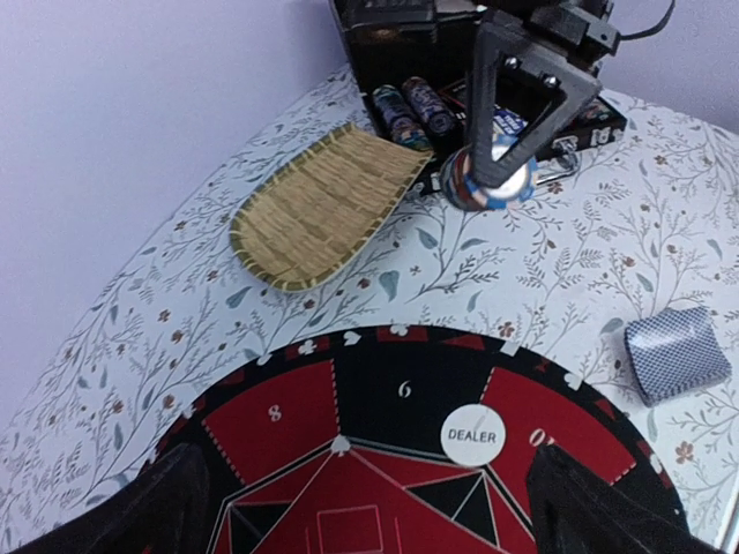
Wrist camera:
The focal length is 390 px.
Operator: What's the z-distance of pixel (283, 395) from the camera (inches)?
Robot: 12.5
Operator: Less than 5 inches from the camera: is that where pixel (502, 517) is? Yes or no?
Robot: No.
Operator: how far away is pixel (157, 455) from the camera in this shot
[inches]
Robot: 12.0
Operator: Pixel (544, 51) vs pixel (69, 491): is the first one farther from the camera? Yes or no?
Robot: No.
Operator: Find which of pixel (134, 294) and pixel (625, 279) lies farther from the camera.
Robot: pixel (134, 294)
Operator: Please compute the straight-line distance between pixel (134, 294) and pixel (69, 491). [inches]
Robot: 10.0
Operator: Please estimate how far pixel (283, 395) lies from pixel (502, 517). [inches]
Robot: 7.9
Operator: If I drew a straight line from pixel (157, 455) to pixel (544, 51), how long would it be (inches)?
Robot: 16.6
